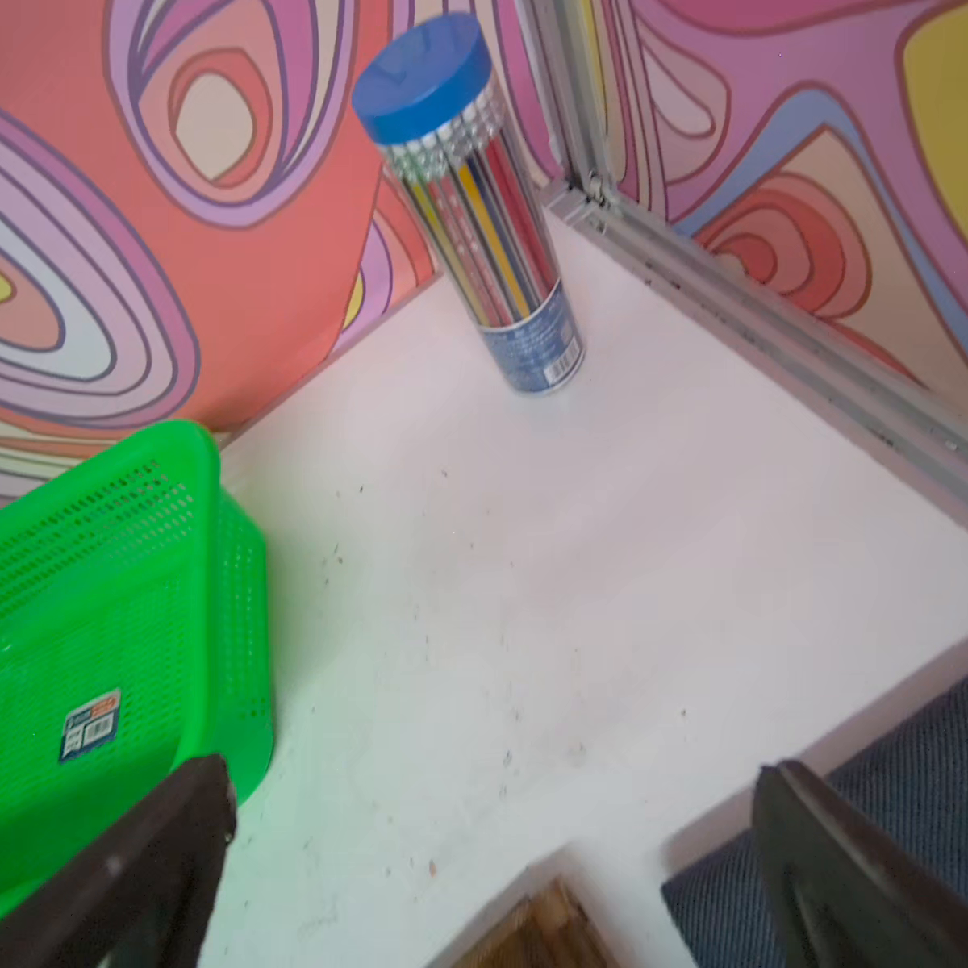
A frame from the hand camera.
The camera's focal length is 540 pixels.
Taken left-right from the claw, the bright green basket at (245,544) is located 19 centimeters left.
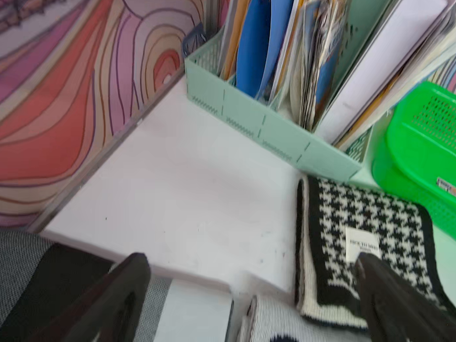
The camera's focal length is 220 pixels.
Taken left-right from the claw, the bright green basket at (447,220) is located 32 centimeters right.
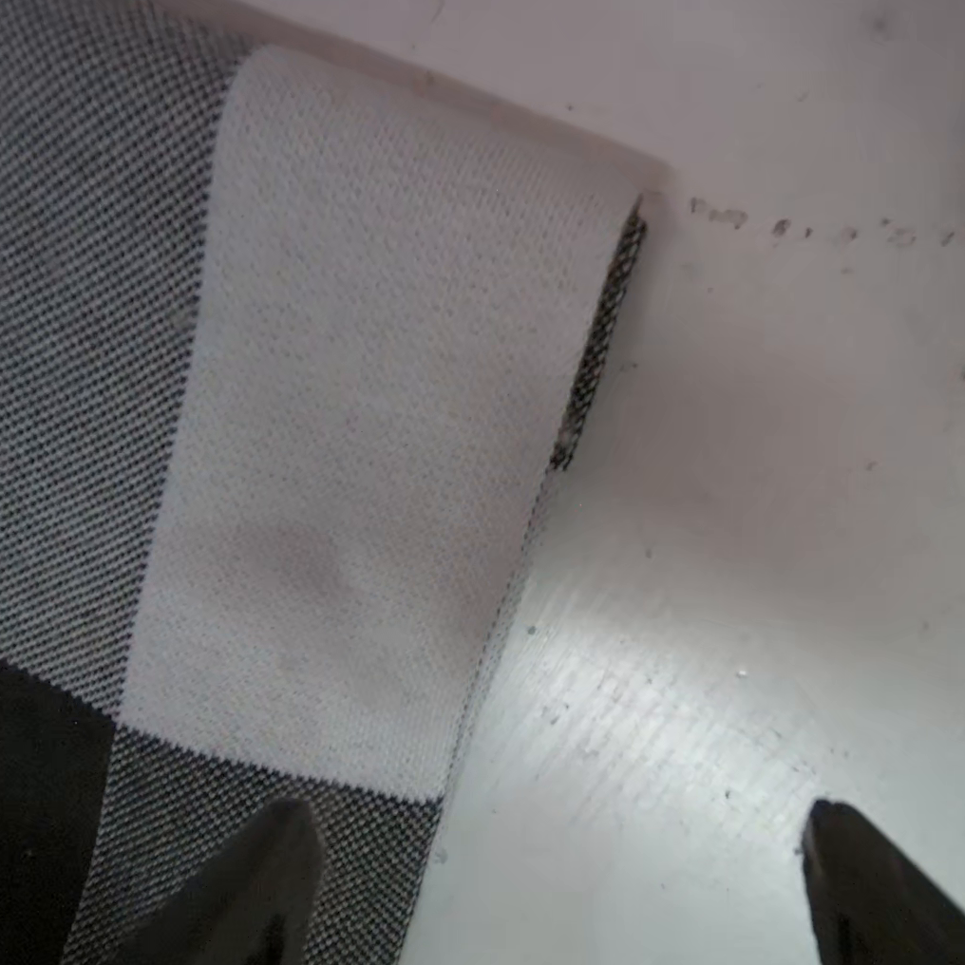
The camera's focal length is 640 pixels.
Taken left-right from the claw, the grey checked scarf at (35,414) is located 10 centimeters left.
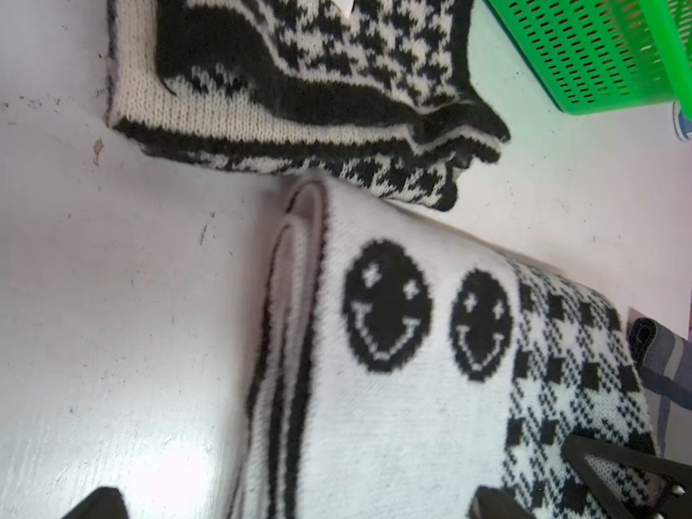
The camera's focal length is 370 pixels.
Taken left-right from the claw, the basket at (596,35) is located 22 centimeters right.
